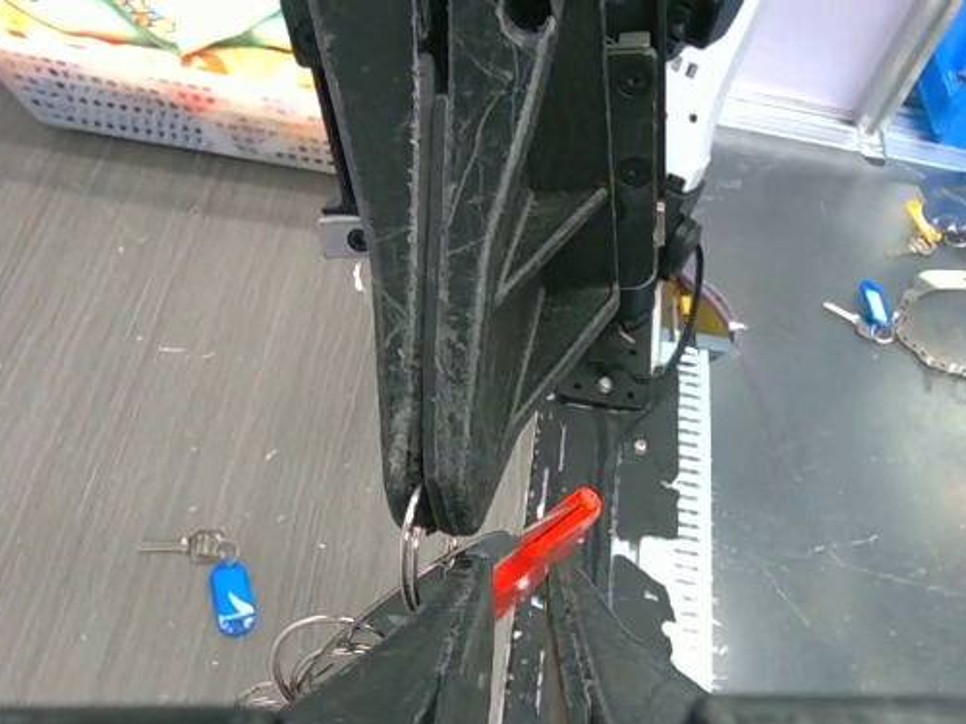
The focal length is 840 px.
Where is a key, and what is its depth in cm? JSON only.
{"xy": [205, 545], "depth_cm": 52.3}
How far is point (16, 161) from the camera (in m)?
0.66
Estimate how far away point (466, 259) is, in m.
0.13
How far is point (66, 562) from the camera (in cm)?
50.5
